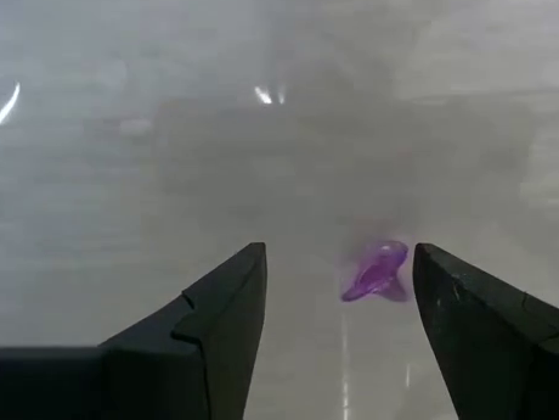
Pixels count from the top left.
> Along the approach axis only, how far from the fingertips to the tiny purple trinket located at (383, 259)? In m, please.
Estimated 0.01 m.
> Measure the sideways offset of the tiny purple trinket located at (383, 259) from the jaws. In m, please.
Estimate: 0.01 m to the right.
